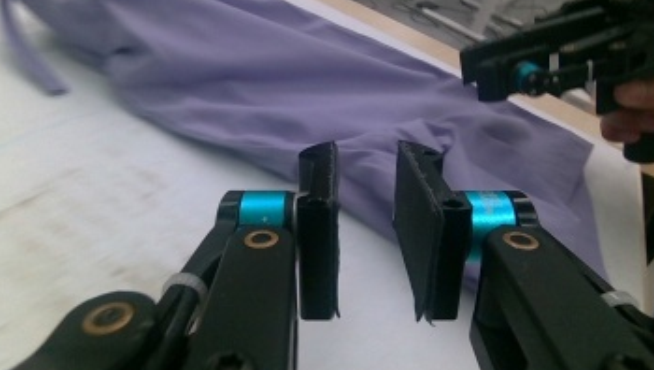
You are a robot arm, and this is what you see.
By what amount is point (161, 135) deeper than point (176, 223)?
1.6 in
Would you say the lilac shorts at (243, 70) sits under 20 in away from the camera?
Yes
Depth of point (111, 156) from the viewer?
8.1 in
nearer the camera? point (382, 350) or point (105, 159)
Point (382, 350)
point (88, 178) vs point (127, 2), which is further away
Point (127, 2)
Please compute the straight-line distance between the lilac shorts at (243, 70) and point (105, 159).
3.8 in
